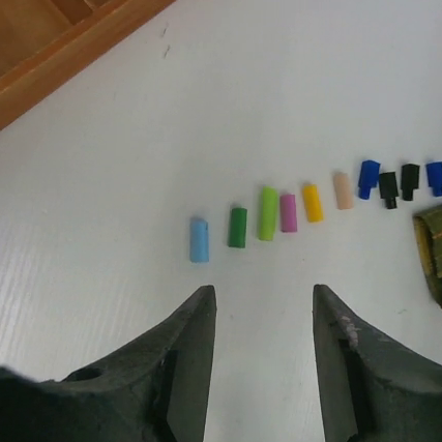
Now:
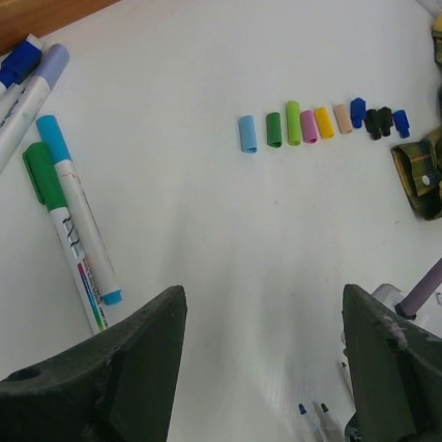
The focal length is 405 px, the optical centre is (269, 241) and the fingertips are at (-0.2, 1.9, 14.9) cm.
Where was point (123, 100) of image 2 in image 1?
[42, 230]
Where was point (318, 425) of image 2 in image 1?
out of view
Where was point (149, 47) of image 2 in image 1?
[78, 152]
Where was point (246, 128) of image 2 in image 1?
[197, 237]
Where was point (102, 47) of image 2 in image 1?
[18, 167]
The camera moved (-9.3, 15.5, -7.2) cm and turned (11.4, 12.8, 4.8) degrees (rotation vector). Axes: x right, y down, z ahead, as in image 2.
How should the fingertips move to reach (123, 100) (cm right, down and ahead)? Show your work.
Match in image 1: (42, 230)
Lens distortion: small
Corrected for the turn = (42, 230) rotated by (-11.4, -12.8, -4.8) degrees = (-100, 344)
Parallax in y = 344 - 100 = 244 px
Pixels from centre = 344 - 241 = 103 px
Depth = (focal length * move down - pixels from centre * move ahead) / parallax = (405 * 15.5 - 103 * (-7.2)) / 244 = (6277.5 - (-741.6)) / 244 = 7019.1 / 244 = 28.8 cm
Right of the camera = (x - centre x) * depth / focal length = (123 - 269) * 28.8 / 405 = -10.4 cm
Down from the camera = (y - centre y) * depth / focal length = (100 - 241) * 28.8 / 405 = -10.0 cm
From the fingertips = (right, down, depth) - fingertips = (-10.4, -10.0, 28.8) - (-0.2, 1.9, 14.9) = (-10.2, -11.9, 13.9) cm
Between the fingers? no
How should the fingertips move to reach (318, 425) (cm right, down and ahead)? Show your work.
Match in image 1: out of view, so can't triangulate
Depth by eye ≈ 31.9 cm
Right of the camera = (x - centre x) * depth / focal length = (318 - 269) * 31.9 / 405 = 3.9 cm
Down from the camera = (y - centre y) * depth / focal length = (425 - 241) * 31.9 / 405 = 14.5 cm
From the fingertips = (right, down, depth) - fingertips = (3.9, 14.5, 31.9) - (-0.2, 1.9, 14.9) = (4.1, 12.6, 17.0) cm
Between the fingers? no
